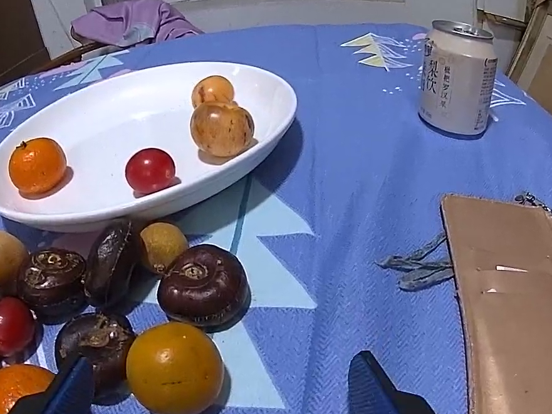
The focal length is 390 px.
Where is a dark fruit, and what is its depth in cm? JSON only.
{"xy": [205, 290], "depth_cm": 17.1}
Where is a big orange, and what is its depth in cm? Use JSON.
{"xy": [173, 363], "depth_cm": 13.3}
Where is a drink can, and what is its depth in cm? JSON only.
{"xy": [458, 57], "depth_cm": 22.5}
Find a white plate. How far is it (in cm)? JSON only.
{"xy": [124, 114], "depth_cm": 36.0}
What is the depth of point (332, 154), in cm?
26.9
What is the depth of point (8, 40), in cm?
108.4
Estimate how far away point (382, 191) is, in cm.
23.1
